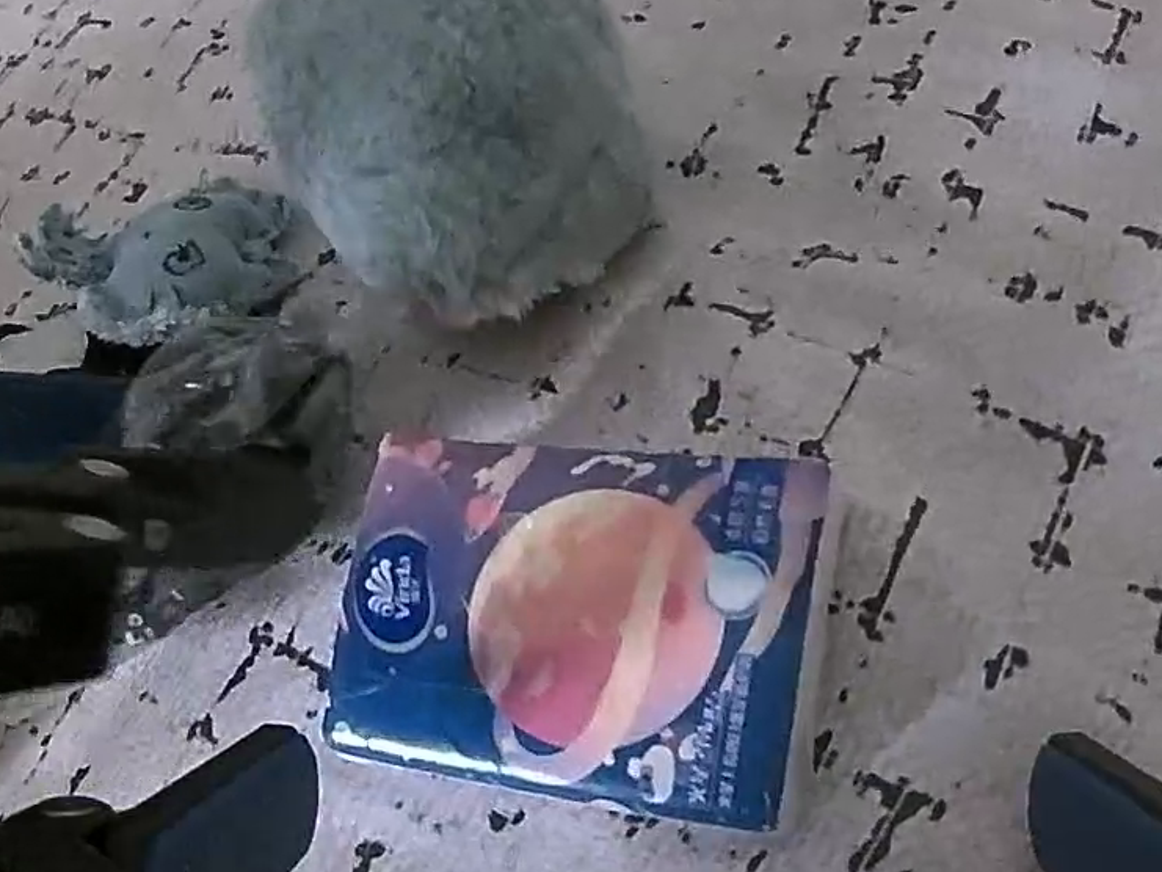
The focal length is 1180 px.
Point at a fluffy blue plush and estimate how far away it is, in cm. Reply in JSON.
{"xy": [441, 65], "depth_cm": 18.6}
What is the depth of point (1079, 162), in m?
0.207
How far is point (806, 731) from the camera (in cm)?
16.1
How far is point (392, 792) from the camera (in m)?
0.183
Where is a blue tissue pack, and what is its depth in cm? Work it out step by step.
Pixel: (562, 624)
Edges: (557, 796), (606, 448)
Span in pixels = sqrt((606 - 557)**2 + (796 - 448)**2) = 351 px
Physical span ~ 4.9 cm
Distance from the camera = focal length * physical span / span in pixels = 1180 * 4.9 / 351 = 16.5 cm
